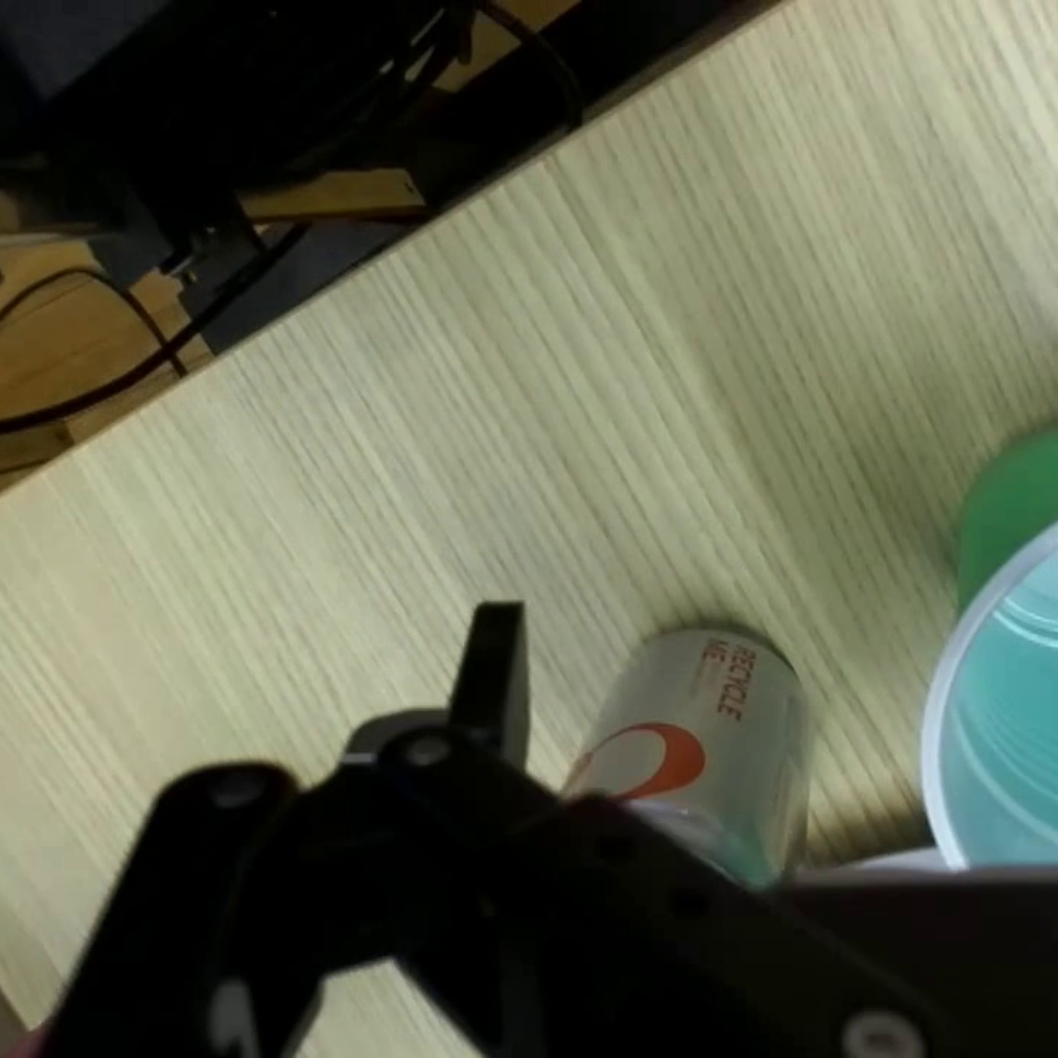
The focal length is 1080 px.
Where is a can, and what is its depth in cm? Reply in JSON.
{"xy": [694, 754], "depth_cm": 22.8}
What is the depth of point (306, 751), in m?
0.338
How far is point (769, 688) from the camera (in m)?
0.272
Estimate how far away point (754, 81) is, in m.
0.261
